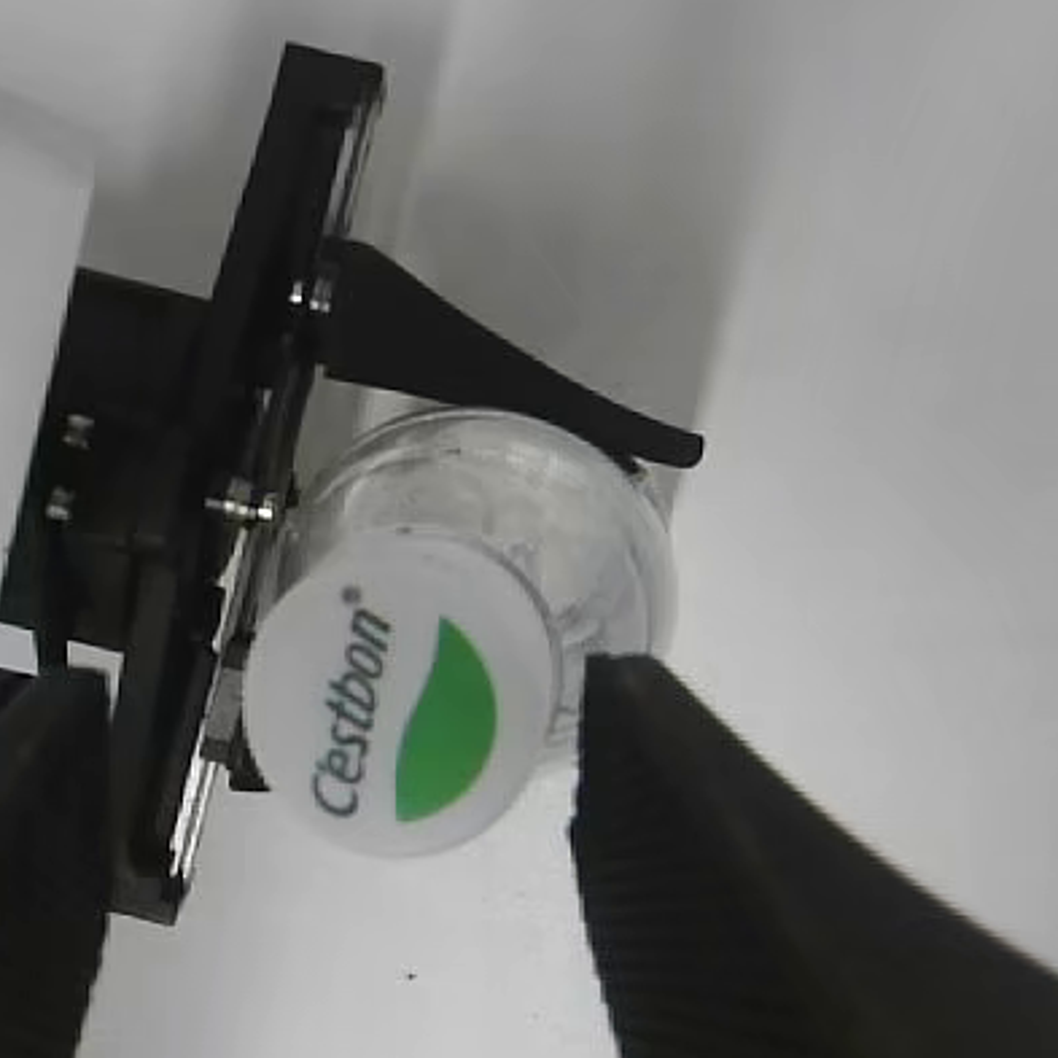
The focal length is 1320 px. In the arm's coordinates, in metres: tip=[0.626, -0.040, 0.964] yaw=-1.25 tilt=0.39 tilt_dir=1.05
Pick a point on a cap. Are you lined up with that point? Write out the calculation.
Cap: at (399, 706)
Spot straight below the gripper: (363, 737)
Offset right in the image ~ 0.003 m
Offset up in the image ~ 0.003 m
Image right, in the arm's axes = (cos(yaw), sin(yaw)) = (cos(-1.25), sin(-1.25)) = (0.315, -0.949)
Image up, in the arm's axes = (-sin(yaw), cos(yaw)) = (0.949, 0.315)
Move = offset right * image right + offset up * image up = 0.003 * (0.315, -0.949) + 0.003 * (0.949, 0.315) = (0.004, -0.002) m
New position = tip + move = (0.626, -0.040) + (0.004, -0.002) = (0.630, -0.042) m
Length of the move = sqrt(0.004**2 + (-0.002)**2) = 0.004 m
Lined up (within 0.02 m)? 0.004 < 0.02, so yes
